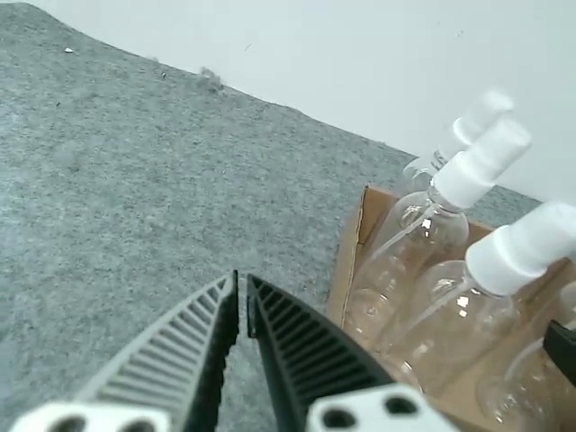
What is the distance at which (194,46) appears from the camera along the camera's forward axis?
526 millimetres

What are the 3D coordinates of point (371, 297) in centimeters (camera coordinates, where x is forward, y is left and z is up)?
(28.0, -5.9, -5.3)

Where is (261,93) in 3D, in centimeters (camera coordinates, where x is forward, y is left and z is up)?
(53.2, 3.2, 16.6)

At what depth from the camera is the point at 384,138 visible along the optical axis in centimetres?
51.8

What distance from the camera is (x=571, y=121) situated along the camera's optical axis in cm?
45.0

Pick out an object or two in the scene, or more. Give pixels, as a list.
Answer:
- box (353,244)

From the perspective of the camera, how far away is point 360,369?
0.289ft

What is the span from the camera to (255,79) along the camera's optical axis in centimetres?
52.7

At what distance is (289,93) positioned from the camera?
52.7 cm

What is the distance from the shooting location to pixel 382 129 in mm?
515

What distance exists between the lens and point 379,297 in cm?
28.0
